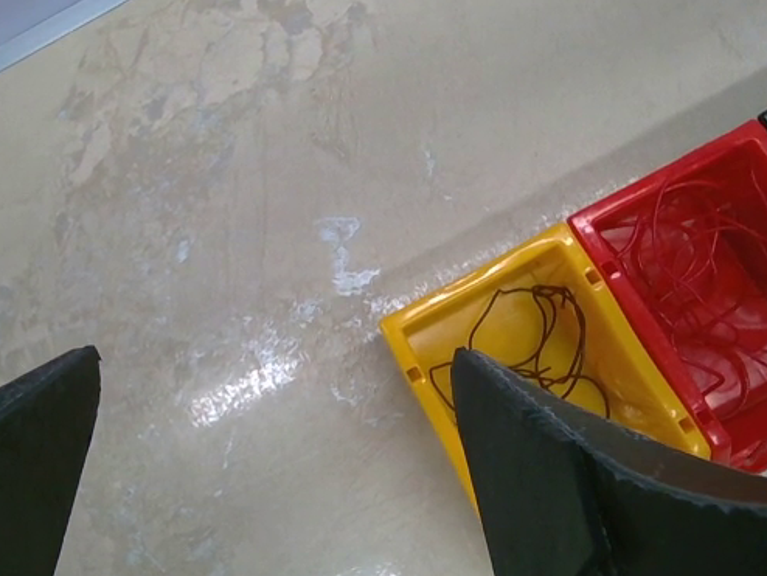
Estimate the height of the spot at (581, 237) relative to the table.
~78 millimetres.

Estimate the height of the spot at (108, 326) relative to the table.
~0 millimetres.

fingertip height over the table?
~272 millimetres.

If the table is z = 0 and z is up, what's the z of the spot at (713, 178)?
~62 millimetres.

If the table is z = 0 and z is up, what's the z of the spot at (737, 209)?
~42 millimetres.

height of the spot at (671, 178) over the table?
~78 millimetres.

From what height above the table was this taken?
~421 millimetres.

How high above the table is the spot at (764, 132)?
~78 millimetres.

